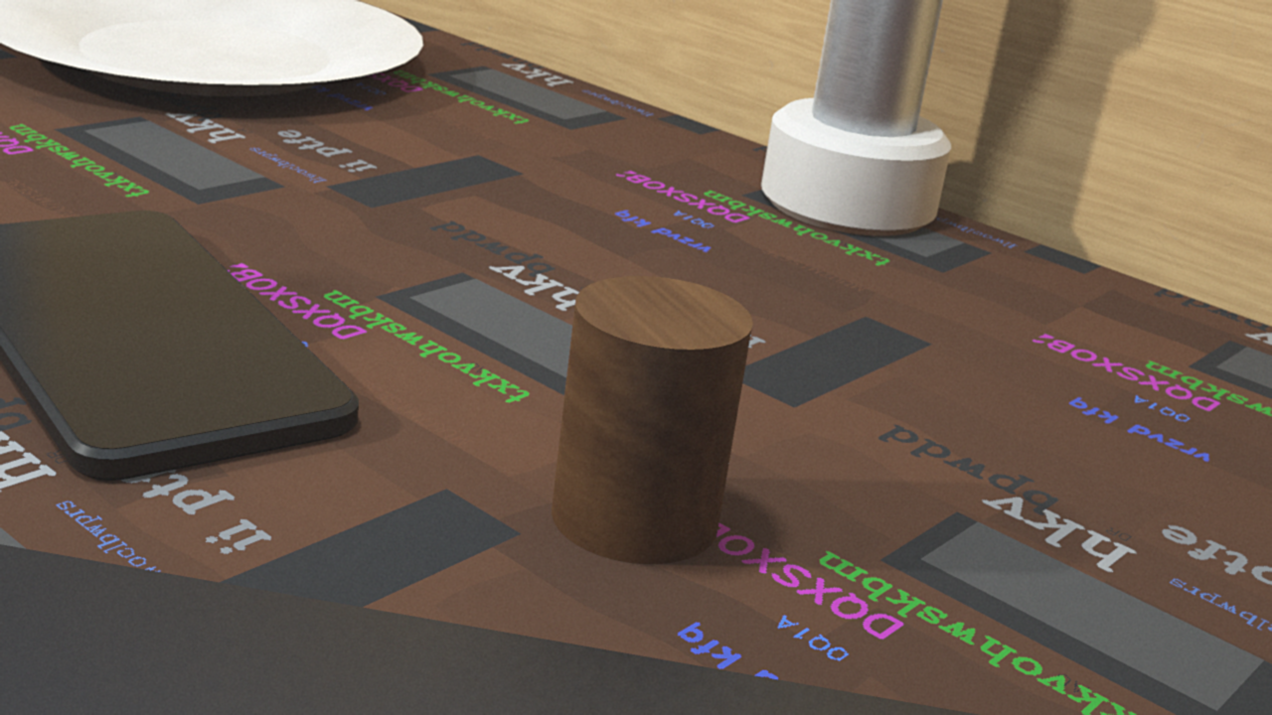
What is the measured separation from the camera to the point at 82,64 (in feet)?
1.944

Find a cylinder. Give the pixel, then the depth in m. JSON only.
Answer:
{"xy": [649, 417], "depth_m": 0.328}

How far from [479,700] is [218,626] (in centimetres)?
5.2

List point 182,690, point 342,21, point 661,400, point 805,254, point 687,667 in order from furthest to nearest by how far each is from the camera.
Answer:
point 342,21 > point 805,254 > point 661,400 > point 687,667 > point 182,690

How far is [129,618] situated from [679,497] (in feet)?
0.390

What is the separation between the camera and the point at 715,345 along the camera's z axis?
0.326 m

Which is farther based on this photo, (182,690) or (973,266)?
(973,266)

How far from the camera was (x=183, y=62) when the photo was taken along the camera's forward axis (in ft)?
2.130

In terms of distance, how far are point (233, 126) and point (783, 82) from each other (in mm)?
242

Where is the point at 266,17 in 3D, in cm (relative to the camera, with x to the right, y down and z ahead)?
(-17.6, -16.2, 72.3)

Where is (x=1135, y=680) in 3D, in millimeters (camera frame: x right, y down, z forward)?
(107, 69, 326)

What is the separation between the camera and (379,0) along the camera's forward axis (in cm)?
84.5

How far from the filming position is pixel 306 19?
0.721 metres

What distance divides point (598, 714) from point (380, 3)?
642mm

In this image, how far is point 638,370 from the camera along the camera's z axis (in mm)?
324

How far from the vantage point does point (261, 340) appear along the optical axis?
1.329 feet

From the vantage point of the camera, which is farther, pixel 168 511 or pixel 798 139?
pixel 798 139

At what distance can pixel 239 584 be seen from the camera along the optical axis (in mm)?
318
